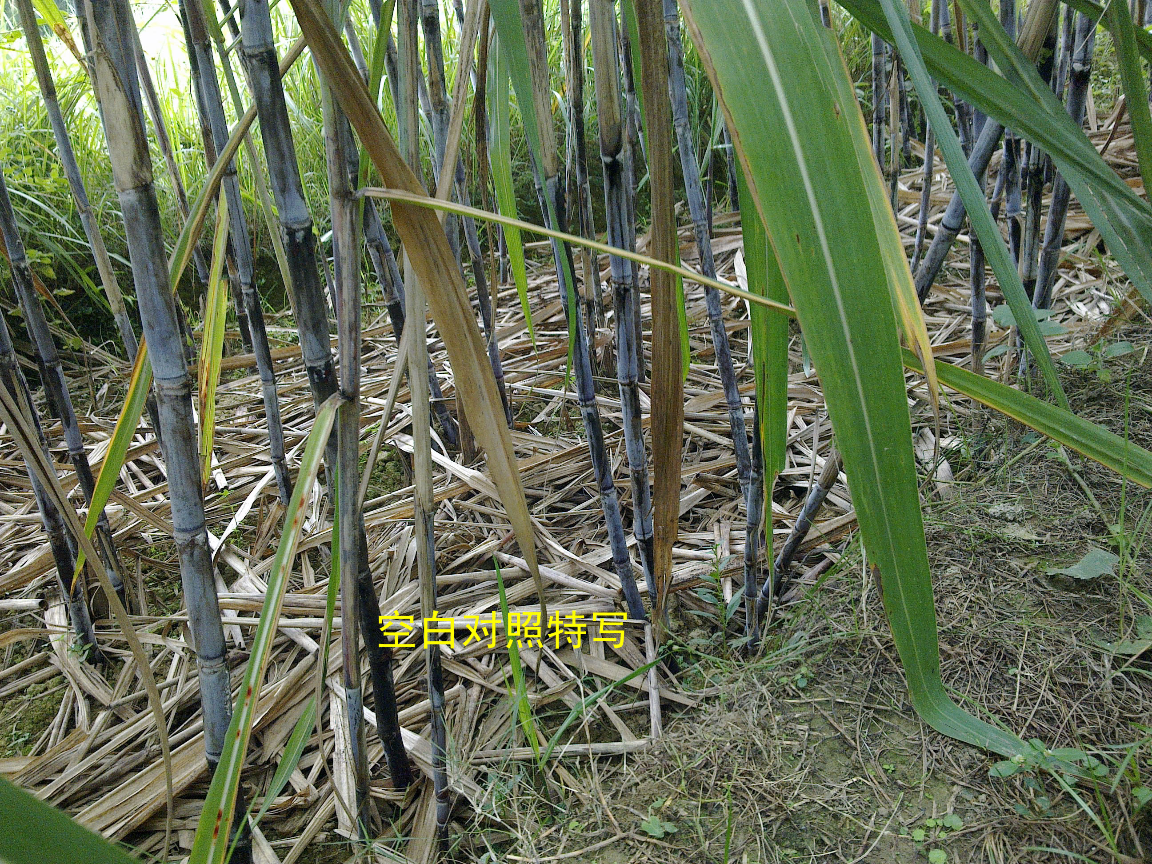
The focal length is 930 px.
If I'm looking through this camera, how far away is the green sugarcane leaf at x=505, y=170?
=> 1.51 m
